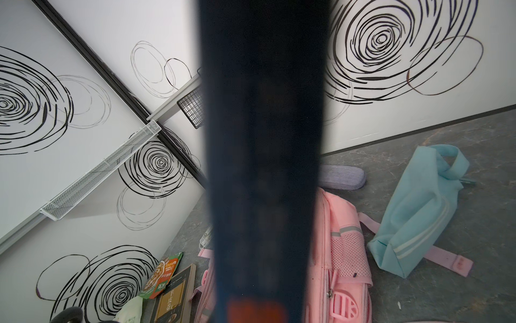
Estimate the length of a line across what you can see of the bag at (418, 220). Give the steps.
True size ≈ 18.3 cm
Edge pixels: (416, 149), (420, 260)
Apparent size = √((420 − 416)² + (260 − 149)²) = 111 px
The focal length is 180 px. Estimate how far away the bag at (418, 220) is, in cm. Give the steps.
Depth = focal length × true size ÷ apparent size = 180 × 18.3 ÷ 111 = 29.7 cm
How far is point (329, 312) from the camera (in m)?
0.277
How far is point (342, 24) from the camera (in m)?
0.432
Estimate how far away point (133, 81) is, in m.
0.782
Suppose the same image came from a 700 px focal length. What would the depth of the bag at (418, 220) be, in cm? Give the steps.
Depth = focal length × true size ÷ apparent size = 700 × 18.3 ÷ 111 = 115.4 cm
